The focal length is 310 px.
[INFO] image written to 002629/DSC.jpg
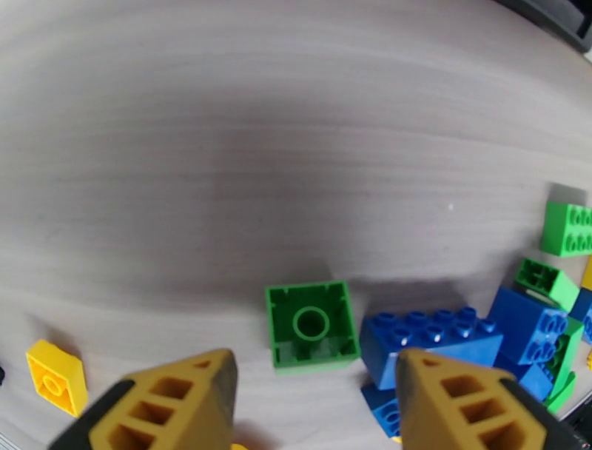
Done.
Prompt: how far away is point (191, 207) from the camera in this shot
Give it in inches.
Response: 4.5

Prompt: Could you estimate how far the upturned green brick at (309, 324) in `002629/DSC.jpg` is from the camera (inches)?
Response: 4.7

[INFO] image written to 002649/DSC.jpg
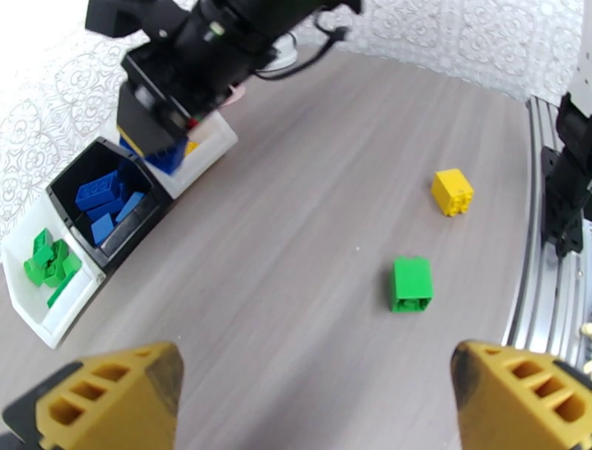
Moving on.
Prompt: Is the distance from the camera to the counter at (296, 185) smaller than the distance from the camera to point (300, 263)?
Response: Nope.

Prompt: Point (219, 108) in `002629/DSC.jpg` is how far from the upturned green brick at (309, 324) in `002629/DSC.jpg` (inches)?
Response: 3.6

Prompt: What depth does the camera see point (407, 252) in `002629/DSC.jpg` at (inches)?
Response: 5.3

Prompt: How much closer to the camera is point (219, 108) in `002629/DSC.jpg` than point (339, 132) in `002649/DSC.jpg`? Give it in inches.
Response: 12.4

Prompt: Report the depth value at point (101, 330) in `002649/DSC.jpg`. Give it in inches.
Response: 10.2

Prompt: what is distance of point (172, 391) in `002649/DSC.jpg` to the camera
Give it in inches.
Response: 3.2

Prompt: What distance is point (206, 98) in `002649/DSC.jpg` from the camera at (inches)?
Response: 7.0

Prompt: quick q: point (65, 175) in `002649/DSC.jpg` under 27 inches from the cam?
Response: Yep.

